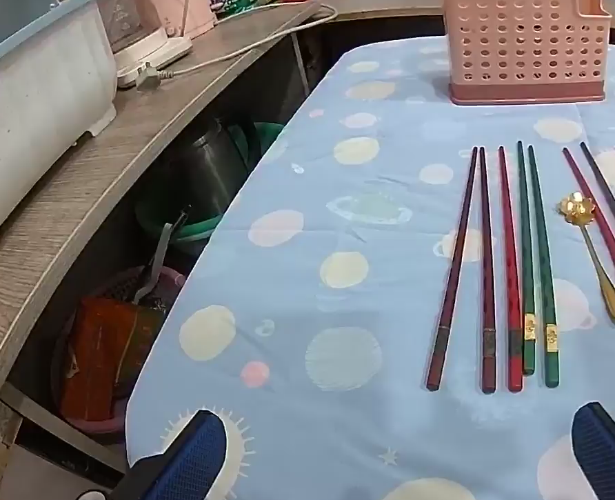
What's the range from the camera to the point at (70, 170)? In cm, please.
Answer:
43.6
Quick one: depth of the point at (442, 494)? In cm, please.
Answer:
17.8
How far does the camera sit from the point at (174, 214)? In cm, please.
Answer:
70.4
